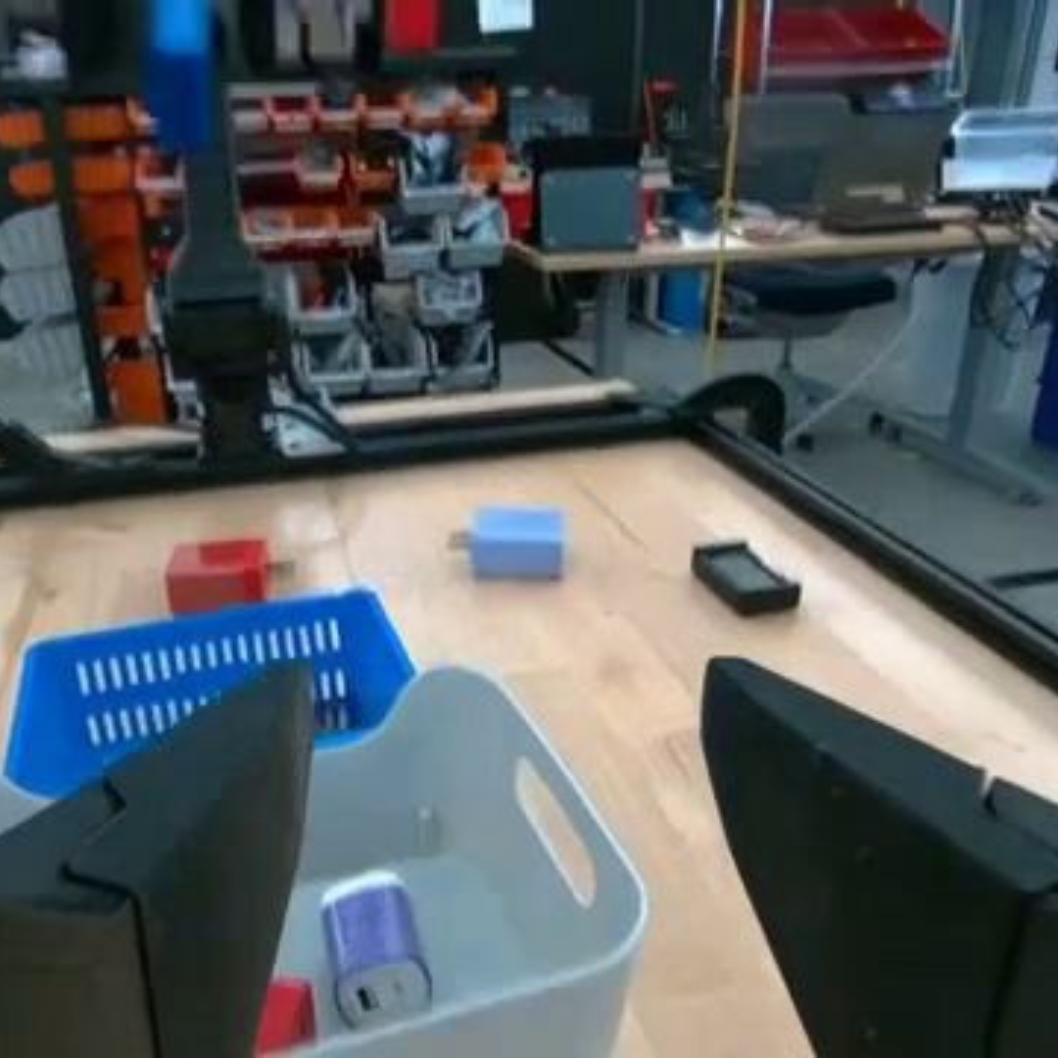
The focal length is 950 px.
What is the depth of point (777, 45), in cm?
410.9
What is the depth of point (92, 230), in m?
2.440
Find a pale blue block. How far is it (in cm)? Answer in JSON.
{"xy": [518, 545], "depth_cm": 54.8}
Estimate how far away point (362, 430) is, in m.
0.772
